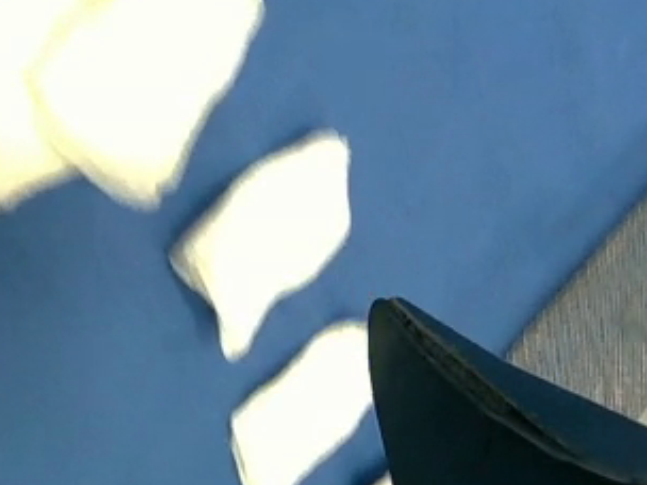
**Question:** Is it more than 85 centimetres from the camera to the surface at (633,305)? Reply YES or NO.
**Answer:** NO

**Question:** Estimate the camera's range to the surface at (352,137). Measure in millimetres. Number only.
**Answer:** 278

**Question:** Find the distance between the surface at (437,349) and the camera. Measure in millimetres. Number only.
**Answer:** 119

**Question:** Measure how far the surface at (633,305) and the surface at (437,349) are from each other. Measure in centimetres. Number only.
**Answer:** 30.7

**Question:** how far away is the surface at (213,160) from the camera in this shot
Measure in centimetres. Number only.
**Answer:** 23.6

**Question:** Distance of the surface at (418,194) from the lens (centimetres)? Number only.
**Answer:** 31.5

